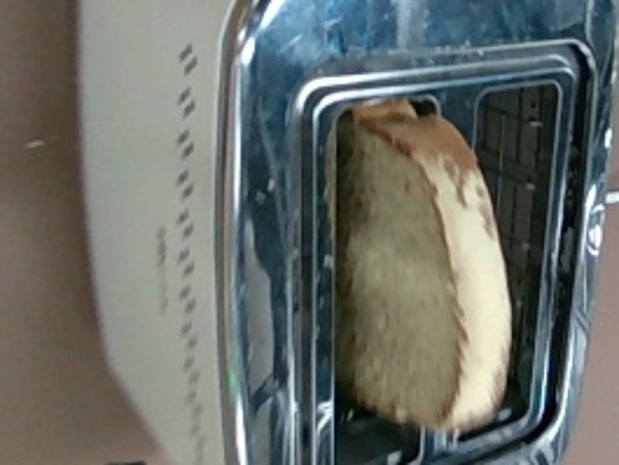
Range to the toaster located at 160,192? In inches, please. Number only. 12.5
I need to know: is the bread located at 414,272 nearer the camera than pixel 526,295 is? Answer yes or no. Yes.
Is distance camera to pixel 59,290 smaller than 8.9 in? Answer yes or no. No.
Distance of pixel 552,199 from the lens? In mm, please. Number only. 326
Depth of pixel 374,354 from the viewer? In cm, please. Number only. 30.5
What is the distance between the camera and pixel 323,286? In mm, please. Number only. 287
